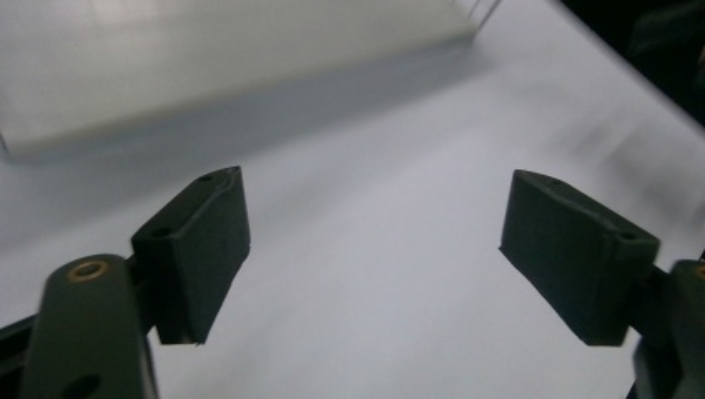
[request] What's the as-the-crow-flies distance from the basket at (208, 67) to point (62, 245) in millimeters?
[reply] 130
[request] From where this photo was taken, how far away is point (423, 321) in millimeters?
[reply] 205
[request] Give me the direct distance from point (271, 118) to point (471, 82). Use millimeters.
[reply] 203
[request] In terms of distance to the camera, which is greater: the basket at (208, 67) or point (584, 192)?
[reply] point (584, 192)
[request] Estimate depth: point (62, 245). Use millimeters.
[reply] 165
